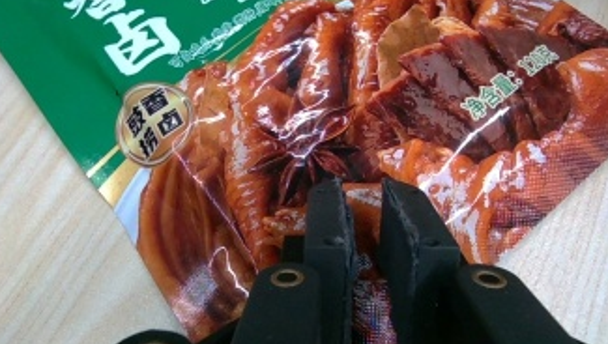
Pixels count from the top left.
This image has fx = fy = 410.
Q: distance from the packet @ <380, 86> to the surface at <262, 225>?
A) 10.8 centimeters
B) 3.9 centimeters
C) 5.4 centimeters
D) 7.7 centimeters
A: C) 5.4 centimeters
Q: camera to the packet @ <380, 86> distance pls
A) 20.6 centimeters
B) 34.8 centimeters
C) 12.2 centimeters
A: C) 12.2 centimeters
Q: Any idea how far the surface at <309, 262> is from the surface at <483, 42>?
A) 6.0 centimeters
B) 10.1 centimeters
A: B) 10.1 centimeters
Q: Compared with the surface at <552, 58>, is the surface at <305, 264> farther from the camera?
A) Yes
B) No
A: B) No
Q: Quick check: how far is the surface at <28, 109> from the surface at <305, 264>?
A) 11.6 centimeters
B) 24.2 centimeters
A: A) 11.6 centimeters
